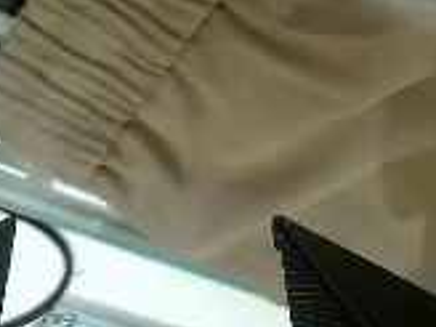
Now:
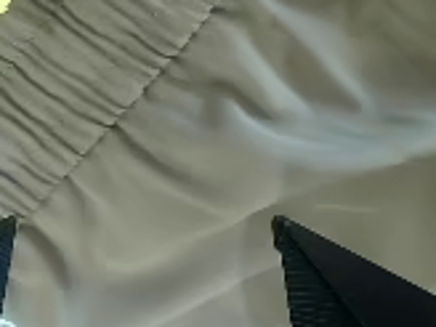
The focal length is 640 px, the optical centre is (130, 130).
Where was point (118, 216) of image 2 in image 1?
[230, 105]
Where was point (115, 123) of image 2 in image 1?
[220, 1]
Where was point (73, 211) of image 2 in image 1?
[181, 102]
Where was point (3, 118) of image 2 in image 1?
[99, 5]
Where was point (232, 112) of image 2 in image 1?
out of view
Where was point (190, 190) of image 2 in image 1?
[309, 71]
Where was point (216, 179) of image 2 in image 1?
[339, 56]
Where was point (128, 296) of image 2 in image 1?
[246, 190]
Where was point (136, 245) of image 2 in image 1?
[252, 136]
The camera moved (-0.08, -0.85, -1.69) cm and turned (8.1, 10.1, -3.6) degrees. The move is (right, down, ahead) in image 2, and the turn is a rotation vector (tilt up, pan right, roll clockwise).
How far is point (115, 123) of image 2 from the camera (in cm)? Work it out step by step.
Same point in image 1: (220, 1)
Lens distortion: small
With the camera's turn undone = (220, 1) rotated by (-8.1, -10.1, 3.6) degrees = (111, 96)
Shift in y = 96 − 123 = -27 px
Pixels from centre = 96 − 130 = -34 px
Depth = (focal length × move down − pixels from centre × move ahead) ÷ shift = (640 × (-0.85) − (-34) × (-1.69)) ÷ (-27) = (-544 − 57.46) ÷ (-27) = -601.46 ÷ (-27) = 22.3 cm
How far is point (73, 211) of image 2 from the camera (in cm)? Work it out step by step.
Same point in image 1: (181, 102)
Lens distortion: small
With the camera's turn undone = (181, 102) rotated by (-8.1, -10.1, 3.6) degrees = (67, 193)
Shift in y = 193 − 211 = -18 px
Pixels from centre = 193 − 130 = 63 px
Depth = (focal length × move down − pixels from centre × move ahead) ÷ shift = (640 × (-0.85) − 63 × (-1.69)) ÷ (-18) = (-544 − (-106.47)) ÷ (-18) = -437.53 ÷ (-18) = 24.3 cm
